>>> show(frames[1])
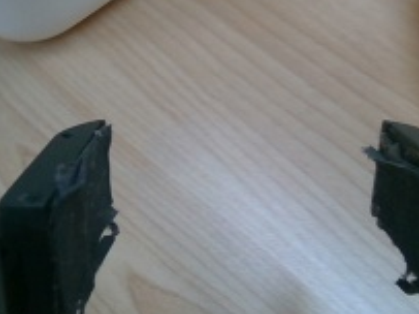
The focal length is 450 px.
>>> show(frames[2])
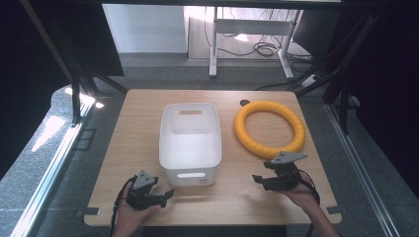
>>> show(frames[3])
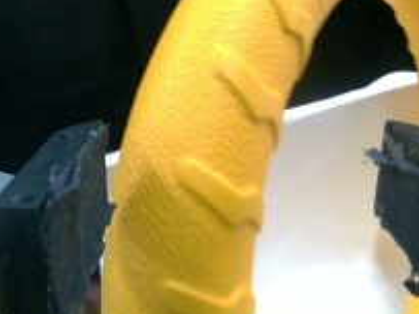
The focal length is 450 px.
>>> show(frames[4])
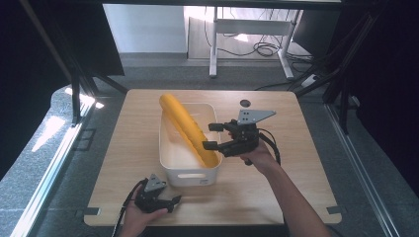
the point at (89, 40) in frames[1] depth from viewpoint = 8.5 inches.
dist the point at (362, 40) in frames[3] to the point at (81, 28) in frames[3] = 33.3 inches.
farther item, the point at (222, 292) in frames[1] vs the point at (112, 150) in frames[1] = The point at (112, 150) in frames[1].
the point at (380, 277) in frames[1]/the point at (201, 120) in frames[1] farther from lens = The point at (201, 120) in frames[1].
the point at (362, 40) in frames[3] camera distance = 54.6 inches.
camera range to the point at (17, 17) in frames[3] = 41.9 inches.
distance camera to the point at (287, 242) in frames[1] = 6.6 inches.
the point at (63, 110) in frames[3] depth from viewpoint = 48.7 inches.
